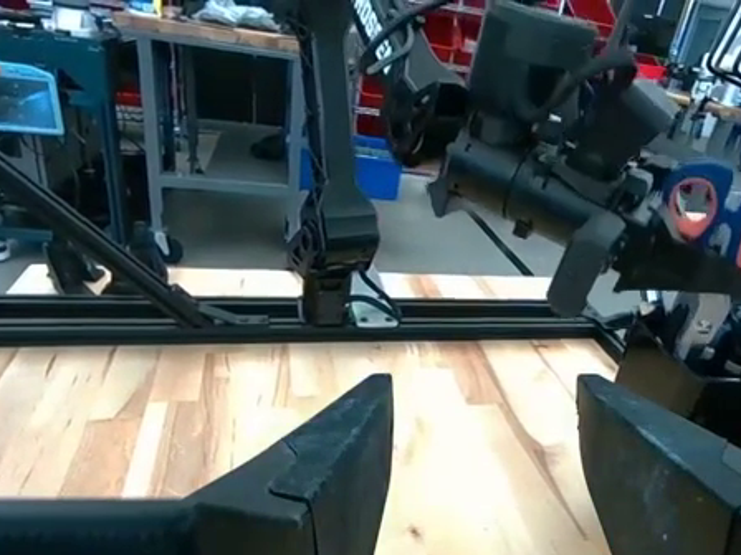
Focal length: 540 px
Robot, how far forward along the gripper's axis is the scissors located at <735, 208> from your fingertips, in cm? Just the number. 22.2
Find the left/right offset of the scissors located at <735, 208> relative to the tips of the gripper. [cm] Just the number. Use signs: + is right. 17.2
